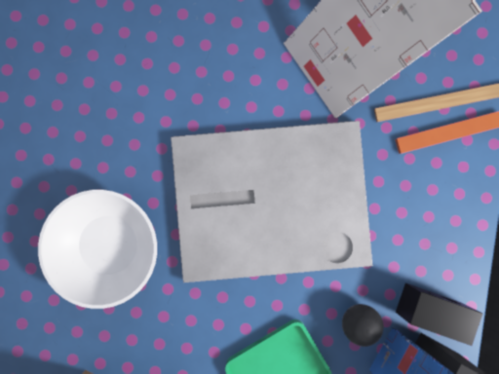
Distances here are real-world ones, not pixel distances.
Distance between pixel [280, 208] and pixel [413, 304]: 0.16 m
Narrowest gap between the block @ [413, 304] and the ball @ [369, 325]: 0.02 m
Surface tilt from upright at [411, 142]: 90 degrees
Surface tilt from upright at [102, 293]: 36 degrees
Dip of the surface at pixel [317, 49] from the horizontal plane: 54 degrees
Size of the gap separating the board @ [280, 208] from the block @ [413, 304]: 0.04 m
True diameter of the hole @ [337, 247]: 0.03 m
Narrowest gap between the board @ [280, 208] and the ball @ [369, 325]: 0.04 m
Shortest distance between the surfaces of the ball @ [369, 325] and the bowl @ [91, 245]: 0.19 m
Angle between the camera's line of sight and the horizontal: 89 degrees
